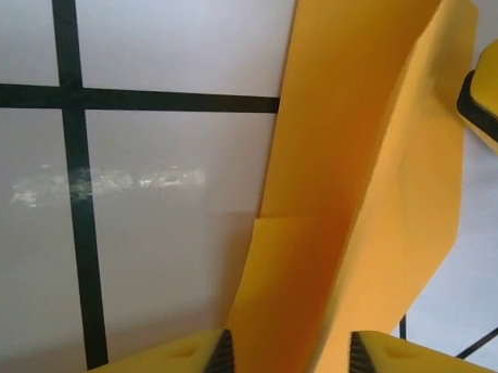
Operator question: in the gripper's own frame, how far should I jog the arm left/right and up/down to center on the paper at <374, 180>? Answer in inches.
Right 0.9 inches / up 0.9 inches.
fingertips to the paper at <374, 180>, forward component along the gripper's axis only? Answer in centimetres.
About 3.7 centimetres.
